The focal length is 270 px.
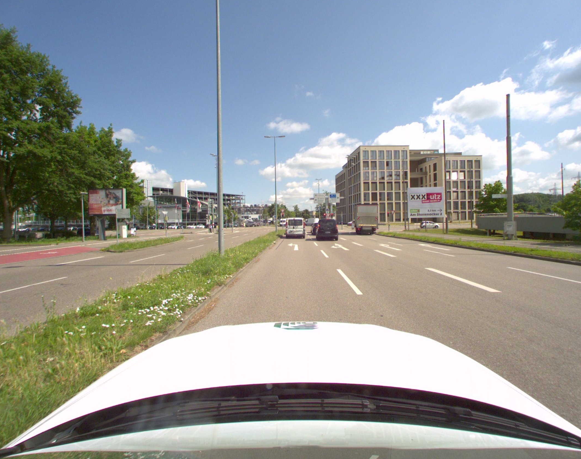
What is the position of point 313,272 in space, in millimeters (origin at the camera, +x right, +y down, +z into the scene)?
(700, 1267, 8084)

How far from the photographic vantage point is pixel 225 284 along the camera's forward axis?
616 cm

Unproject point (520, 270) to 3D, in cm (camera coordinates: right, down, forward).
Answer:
(707, 124, 817)

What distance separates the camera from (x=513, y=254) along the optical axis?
11991 millimetres

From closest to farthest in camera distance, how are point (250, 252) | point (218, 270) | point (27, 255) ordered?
point (218, 270), point (250, 252), point (27, 255)

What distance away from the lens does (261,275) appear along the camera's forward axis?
765 centimetres

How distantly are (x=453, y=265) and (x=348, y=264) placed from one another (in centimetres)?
354

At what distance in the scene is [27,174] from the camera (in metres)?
30.7

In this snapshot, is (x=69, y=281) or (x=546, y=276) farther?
(x=69, y=281)

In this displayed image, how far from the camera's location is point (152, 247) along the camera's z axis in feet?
65.3

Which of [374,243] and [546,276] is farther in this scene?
[374,243]

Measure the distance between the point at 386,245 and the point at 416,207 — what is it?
74.6 ft

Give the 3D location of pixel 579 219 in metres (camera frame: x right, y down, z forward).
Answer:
(15.74, -0.54, 14.38)

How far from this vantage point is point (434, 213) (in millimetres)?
36887

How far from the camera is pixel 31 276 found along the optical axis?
29.3 ft

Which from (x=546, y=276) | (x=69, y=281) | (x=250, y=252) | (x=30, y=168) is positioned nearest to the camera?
(x=546, y=276)

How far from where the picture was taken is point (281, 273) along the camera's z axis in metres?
8.02

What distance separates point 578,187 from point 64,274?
24.1 metres

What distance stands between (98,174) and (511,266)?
3688 centimetres

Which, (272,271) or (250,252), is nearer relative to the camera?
(272,271)

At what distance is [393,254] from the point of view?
12.6 meters

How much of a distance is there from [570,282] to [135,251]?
2064 cm

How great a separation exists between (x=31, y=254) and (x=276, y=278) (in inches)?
736
